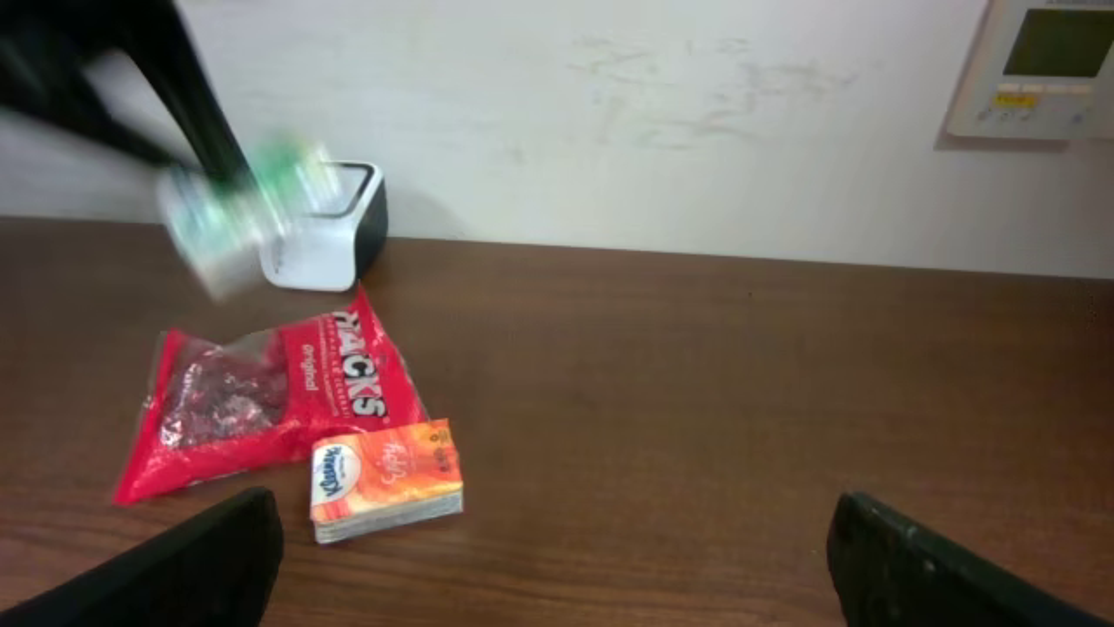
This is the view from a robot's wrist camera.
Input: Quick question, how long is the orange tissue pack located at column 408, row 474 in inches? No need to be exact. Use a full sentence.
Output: The object referred to as the orange tissue pack located at column 408, row 474 is roughly 3 inches long.
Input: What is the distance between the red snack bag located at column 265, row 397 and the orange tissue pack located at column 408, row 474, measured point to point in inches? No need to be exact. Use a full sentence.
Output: The vector from the red snack bag located at column 265, row 397 to the orange tissue pack located at column 408, row 474 has a length of 4 inches.
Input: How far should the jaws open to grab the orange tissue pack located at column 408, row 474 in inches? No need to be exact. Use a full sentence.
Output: To grasp the orange tissue pack located at column 408, row 474, the gripper must open about 2 inches.
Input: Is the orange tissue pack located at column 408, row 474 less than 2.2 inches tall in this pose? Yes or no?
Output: yes
